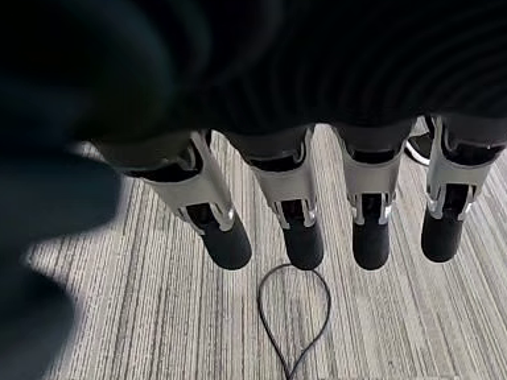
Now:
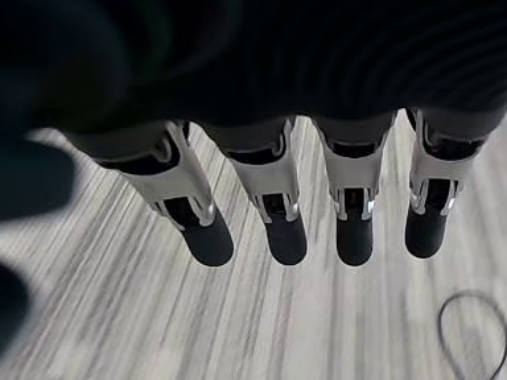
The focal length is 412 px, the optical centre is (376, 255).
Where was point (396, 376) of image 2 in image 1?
[204, 350]
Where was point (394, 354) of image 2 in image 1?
[204, 327]
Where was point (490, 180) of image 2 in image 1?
[326, 155]
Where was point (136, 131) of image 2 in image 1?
on the gripper
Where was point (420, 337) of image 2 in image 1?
[236, 309]
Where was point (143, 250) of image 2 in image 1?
out of view
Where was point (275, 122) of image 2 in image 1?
on the gripper
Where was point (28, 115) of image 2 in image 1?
on the gripper
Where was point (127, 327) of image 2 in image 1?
out of view
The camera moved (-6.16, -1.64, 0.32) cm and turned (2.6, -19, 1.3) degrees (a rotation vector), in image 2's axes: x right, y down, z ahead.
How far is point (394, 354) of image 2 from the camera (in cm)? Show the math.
Same point in image 1: (204, 327)
Lens distortion: small
With the camera's turn undone = (204, 327) rotated by (-2.6, 19, -1.3) degrees = (351, 343)
Shift in x = 351 - 394 = -43 px
Pixels from centre = 351 - 376 = -25 px
Depth = (focal length * move right - pixels from centre * move ahead) / shift = (412 * (-6.16) - (-25) * 0.32) / (-43) = (-2537.92 - (-8)) / (-43) = -2529.92 / (-43) = 58.8 cm
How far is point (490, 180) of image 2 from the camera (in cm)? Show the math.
Same point in image 1: (326, 155)
Lens distortion: small
With the camera's turn undone = (326, 155) rotated by (-2.6, 19, -1.3) degrees = (462, 173)
Shift in x = 462 - 490 = -28 px
Pixels from centre = 462 - 376 = 86 px
Depth = (focal length * move right - pixels from centre * move ahead) / shift = (412 * (-6.16) - 86 * 0.32) / (-28) = (-2537.92 - 27.52) / (-28) = -2565.44 / (-28) = 91.6 cm
